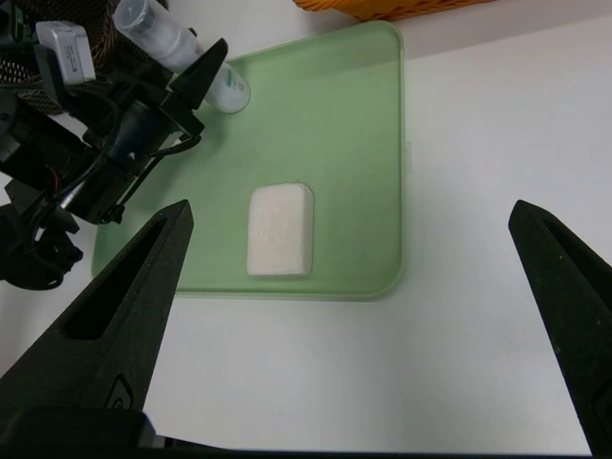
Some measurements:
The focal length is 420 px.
How far is the spot at (259,315) from where the picture was taken? roughly 40.1 centimetres
Looking at this photo, what's the depth of the spot at (500,307)? roughly 31.0 centimetres
Does the spot at (277,55) appear closer to the camera than the spot at (466,265) in this picture? no
Work out whether the spot at (461,270) or the spot at (54,382) is the more distant one. the spot at (461,270)
Depth reading at the spot at (171,396)? roughly 42.7 centimetres
How far off is the spot at (461,270) from the spot at (54,382)? roughly 31.2 centimetres
How much is the distance from the spot at (259,315) to the spot at (500,307)? roughly 21.5 centimetres
